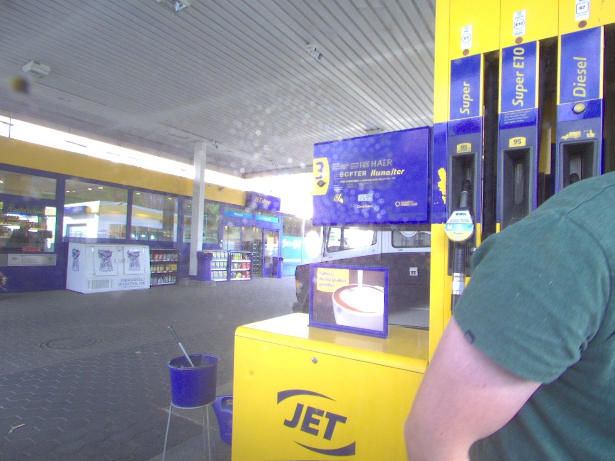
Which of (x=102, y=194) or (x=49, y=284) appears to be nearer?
(x=49, y=284)

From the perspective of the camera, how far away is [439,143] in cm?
119

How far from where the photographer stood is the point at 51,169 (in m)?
9.46

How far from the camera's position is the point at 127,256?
10285 mm

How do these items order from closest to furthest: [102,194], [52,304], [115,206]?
[52,304] → [102,194] → [115,206]

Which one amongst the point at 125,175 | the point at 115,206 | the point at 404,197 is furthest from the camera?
the point at 115,206

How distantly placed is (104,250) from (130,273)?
961 mm

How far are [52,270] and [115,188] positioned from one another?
3135 millimetres

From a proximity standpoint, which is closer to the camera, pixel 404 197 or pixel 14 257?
pixel 404 197

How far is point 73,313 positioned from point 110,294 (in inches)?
94.0

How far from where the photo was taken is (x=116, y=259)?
9995 mm

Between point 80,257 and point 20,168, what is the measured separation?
2407mm

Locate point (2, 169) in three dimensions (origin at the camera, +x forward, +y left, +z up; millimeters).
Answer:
(9002, 7243, 1390)

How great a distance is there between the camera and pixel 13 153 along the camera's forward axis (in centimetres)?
880

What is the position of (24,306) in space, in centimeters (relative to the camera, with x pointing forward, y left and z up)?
(743, 558, -145)

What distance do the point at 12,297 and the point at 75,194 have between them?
20.8ft

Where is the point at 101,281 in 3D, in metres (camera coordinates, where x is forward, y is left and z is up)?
(9.64, 5.26, -1.26)

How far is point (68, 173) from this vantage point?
980 centimetres

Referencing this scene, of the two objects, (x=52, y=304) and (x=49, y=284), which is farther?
(x=49, y=284)

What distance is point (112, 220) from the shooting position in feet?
51.7

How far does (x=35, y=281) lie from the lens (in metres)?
9.25

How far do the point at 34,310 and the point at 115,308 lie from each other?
1404mm

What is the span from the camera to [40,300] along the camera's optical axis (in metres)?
8.17
